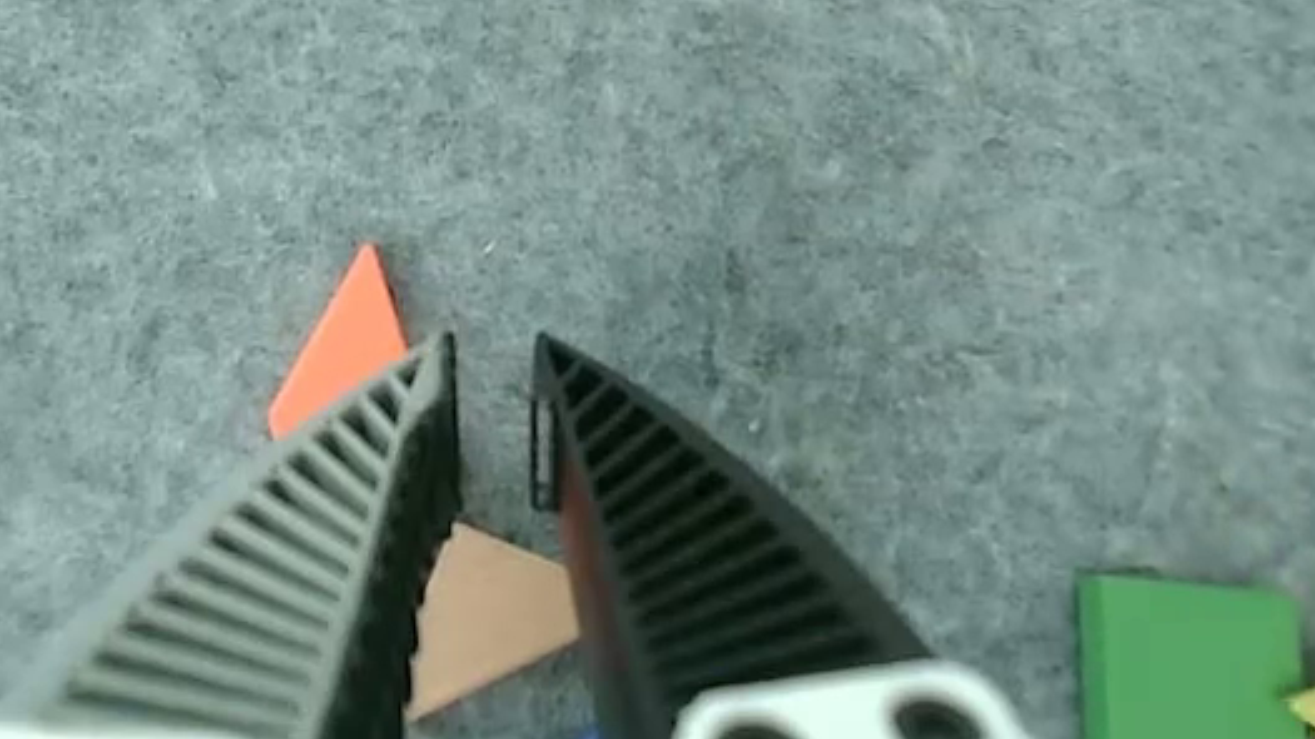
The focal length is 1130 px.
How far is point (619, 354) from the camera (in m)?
0.204
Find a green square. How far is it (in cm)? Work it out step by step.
Position in the image: (1193, 665)
Edge pixels: (1083, 696), (1286, 696)
Span in the image = 1286 - 1083 = 203 px
Real span: about 3.4 cm
Distance from the camera = focal length * real span / span in the image = 1130 * 3.4 / 203 = 18.9 cm
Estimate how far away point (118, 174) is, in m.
0.206
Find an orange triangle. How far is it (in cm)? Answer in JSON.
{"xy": [356, 334], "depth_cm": 18.9}
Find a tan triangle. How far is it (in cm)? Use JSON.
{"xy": [497, 609], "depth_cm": 17.7}
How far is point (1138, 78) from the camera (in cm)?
24.3
